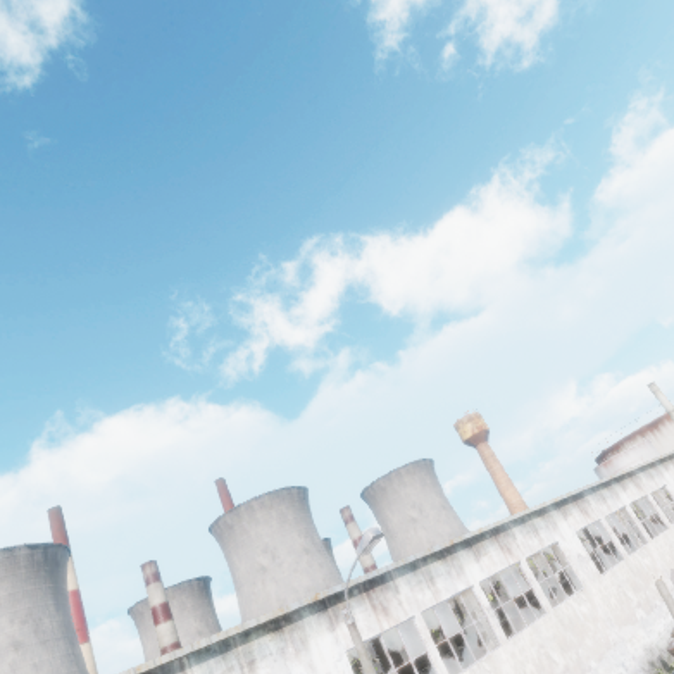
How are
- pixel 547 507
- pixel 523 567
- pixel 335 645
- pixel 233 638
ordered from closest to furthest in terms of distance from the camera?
1. pixel 233 638
2. pixel 335 645
3. pixel 523 567
4. pixel 547 507

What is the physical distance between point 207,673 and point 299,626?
11.4 ft

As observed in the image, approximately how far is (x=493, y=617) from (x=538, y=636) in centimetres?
274

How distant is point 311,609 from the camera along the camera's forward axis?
1933 centimetres

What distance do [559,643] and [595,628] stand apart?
3381 mm

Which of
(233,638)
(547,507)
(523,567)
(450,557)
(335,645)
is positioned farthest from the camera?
(547,507)

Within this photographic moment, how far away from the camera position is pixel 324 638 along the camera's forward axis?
744 inches

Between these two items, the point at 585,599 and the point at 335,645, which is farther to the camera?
the point at 585,599

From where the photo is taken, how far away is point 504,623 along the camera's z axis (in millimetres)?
44812

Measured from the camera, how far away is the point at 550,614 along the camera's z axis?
2555cm

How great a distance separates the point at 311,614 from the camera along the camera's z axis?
19200 mm

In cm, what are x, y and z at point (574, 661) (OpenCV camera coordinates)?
(1113, 1524, 2447)

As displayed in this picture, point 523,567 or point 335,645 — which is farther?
point 523,567

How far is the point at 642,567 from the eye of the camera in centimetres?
3227

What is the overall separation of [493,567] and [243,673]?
44.3ft

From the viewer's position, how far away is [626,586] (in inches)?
1189

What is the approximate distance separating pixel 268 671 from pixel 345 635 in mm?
3295

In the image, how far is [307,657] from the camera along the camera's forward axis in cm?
1817

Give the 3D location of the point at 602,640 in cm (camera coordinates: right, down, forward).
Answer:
(1338, 1540, 2634)

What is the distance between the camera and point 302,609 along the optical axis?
19.1 metres

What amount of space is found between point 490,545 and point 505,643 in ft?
14.7

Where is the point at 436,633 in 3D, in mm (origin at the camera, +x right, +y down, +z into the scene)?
(9660, 28451, 50707)
